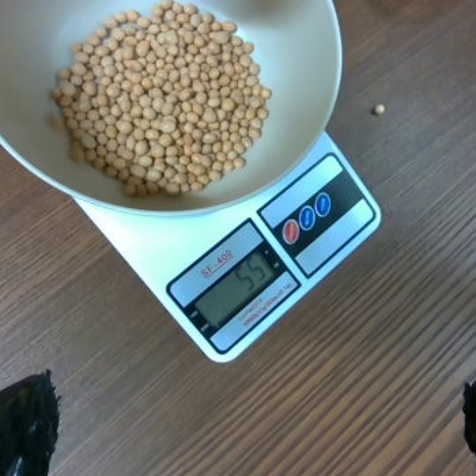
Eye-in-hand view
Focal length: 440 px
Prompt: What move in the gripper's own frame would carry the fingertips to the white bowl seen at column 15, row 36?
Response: 122 mm to the left, then 70 mm up, then 160 mm forward

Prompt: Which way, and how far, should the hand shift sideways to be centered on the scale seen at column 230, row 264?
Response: 25 mm to the left

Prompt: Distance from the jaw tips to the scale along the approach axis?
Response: 167 mm

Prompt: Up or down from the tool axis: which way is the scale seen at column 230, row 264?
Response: down

